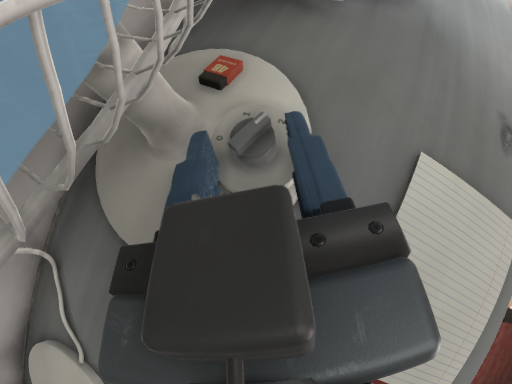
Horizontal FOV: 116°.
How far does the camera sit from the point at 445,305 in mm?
156

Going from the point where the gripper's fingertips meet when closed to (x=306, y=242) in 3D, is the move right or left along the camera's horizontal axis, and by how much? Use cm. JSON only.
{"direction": "right", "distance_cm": 1.8}

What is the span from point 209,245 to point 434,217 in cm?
20.1

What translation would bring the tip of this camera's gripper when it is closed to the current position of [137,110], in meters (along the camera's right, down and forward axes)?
(-0.062, -0.012, -0.031)

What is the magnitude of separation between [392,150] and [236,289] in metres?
0.205

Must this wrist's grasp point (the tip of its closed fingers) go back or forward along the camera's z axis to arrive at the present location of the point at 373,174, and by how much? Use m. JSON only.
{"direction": "forward", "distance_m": 0.040}

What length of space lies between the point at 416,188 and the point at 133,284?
0.676ft

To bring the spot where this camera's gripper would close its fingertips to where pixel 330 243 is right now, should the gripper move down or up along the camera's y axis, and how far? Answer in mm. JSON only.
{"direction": "down", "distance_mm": 47}

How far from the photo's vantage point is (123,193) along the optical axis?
0.637ft

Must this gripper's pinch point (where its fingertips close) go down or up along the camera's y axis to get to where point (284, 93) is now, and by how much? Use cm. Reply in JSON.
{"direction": "up", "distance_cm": 5.0}

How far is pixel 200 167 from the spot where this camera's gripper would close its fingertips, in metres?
0.045

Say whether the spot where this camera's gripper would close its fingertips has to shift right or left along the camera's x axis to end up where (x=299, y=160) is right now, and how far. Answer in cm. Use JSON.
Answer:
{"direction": "right", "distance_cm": 2.3}

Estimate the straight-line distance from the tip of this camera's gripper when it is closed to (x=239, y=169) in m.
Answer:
0.025

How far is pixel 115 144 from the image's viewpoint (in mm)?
205

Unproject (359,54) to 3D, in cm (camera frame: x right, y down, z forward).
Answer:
(10.7, -14.2, 21.9)

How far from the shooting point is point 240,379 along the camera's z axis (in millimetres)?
38

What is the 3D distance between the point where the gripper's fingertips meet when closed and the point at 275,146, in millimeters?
18

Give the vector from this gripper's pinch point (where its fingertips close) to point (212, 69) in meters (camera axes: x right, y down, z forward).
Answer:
(-0.032, -0.069, 0.036)

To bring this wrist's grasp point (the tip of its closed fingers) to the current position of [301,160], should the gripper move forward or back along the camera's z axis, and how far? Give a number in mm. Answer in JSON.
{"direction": "back", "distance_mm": 45}

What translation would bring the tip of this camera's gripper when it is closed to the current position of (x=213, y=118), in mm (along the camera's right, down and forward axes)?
(-28, -22, 27)
